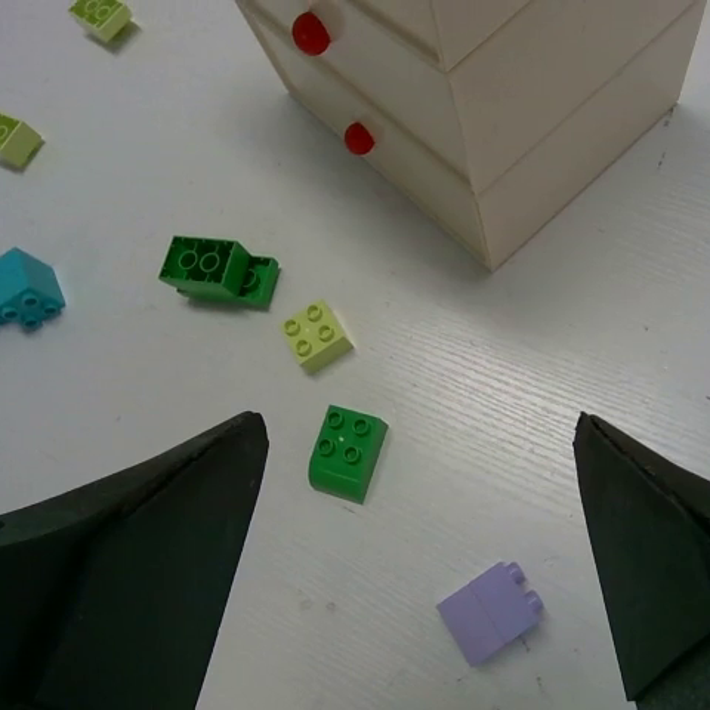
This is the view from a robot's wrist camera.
Compared with the jaws, the lime-yellow lego at pixel 314,332 is off to the left.
Distance from the claw tips to the top drawer at pixel 445,28 is estimated at 13.8 centimeters.
To be level with the lime-yellow lego at pixel 314,332, the gripper must still advance 15.2 centimeters.
